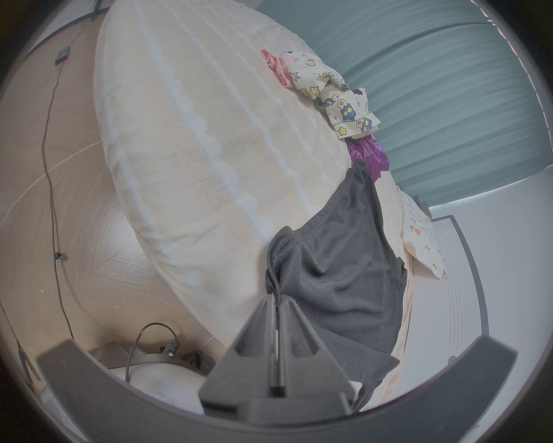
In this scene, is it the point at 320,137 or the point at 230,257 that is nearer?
the point at 230,257

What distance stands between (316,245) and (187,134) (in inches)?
6.41

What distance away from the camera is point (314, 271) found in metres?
0.142

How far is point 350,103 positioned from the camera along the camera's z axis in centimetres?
26.8

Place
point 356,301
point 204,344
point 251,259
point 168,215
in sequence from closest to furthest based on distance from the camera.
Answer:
point 168,215 → point 251,259 → point 356,301 → point 204,344

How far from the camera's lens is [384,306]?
29.3 centimetres

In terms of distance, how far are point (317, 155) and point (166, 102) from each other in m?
0.216

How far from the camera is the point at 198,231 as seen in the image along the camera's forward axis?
10.1 centimetres

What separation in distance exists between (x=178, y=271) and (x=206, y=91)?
18.1cm

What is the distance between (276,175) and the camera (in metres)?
0.158

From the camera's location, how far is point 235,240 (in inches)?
4.48

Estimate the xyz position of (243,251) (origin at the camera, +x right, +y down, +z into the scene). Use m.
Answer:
(-0.025, 0.024, 0.116)

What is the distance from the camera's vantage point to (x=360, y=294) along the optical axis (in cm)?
22.2

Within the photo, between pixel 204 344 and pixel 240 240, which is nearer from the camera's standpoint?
pixel 240 240

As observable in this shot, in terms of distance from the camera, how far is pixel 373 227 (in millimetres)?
308

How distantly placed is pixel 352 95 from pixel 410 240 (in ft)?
2.439

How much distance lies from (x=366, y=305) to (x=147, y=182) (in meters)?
0.349

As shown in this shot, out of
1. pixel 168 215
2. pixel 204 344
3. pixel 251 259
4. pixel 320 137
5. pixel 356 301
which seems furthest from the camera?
pixel 204 344

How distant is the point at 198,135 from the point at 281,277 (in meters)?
0.136

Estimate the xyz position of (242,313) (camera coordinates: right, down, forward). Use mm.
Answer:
(-28, 76, 110)

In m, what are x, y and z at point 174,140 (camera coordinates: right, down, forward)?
(-0.081, -0.064, 0.096)

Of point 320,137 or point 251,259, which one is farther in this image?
point 320,137

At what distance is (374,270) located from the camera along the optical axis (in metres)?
0.271
